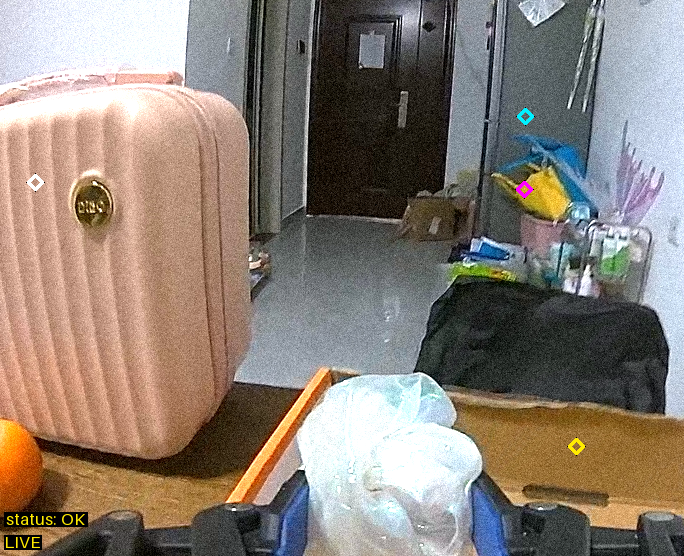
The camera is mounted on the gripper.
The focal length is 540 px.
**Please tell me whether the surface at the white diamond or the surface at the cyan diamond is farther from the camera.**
The surface at the cyan diamond, by depth.

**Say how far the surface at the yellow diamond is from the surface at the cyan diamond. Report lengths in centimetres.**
Somewhere around 259.0 centimetres.

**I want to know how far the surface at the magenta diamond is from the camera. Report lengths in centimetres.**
239.1 centimetres.

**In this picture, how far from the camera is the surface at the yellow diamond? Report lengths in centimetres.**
About 28.9 centimetres.

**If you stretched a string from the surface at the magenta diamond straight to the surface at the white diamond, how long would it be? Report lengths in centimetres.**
About 238.5 centimetres.

